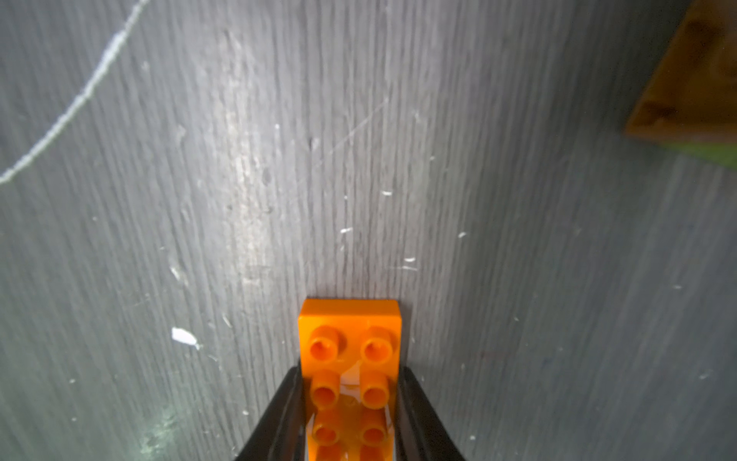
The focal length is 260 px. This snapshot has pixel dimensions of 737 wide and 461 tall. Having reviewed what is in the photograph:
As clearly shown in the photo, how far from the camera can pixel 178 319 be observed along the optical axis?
0.09 m

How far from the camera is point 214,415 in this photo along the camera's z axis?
105 millimetres

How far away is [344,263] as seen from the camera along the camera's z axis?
3.22 inches

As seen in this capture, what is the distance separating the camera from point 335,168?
0.241 ft

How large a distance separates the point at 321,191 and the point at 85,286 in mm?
89

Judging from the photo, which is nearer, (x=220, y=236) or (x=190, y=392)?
(x=220, y=236)

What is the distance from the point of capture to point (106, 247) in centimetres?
8.3

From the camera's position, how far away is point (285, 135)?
0.07m

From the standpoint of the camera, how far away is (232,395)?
3.97 inches

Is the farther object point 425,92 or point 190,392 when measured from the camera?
point 190,392

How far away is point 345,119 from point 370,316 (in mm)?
53

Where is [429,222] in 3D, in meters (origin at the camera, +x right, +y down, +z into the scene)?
(0.021, -0.003, 0.077)

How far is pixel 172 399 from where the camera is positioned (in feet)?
0.34

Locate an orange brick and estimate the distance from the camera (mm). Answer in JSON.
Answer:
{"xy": [350, 343], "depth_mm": 80}

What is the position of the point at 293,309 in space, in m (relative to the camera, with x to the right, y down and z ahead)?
(-0.022, 0.024, 0.088)

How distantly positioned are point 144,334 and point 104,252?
0.03 meters

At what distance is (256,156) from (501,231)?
0.245 ft

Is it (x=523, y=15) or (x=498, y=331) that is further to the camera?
(x=498, y=331)
